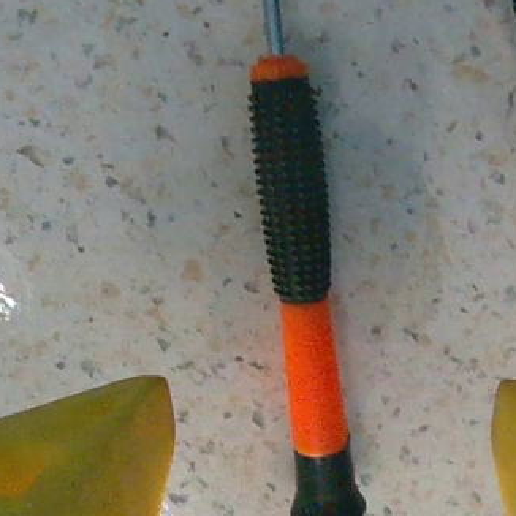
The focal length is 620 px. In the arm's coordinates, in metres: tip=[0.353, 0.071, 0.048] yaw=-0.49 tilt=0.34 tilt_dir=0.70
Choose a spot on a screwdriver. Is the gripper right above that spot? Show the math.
Screwdriver: pixel (328, 504)
Where the gripper would land: (313, 338)
Gap right in the image ≈ 0.003 m
Gap up in the image ≈ -0.036 m
Image right, in the arm's axes = (cos(yaw), sin(yaw)) = (cos(-0.49), sin(-0.49)) = (0.882, -0.471)
Image up, in the arm's axes = (-sin(yaw), cos(yaw)) = (0.471, 0.882)
Move = gap right * image right + gap up * image up = 0.003 * (0.882, -0.471) + (-0.036) * (0.471, 0.882) = (-0.014, -0.033) m
Goal = tip + move = (0.353, 0.071) + (-0.014, -0.033) = (0.339, 0.038) m
Distance to move = sqrt((-0.014)^2 + (-0.033)^2) = 0.036 m
Lined up (within 0.02 m)? 0.036 >= 0.02, so no
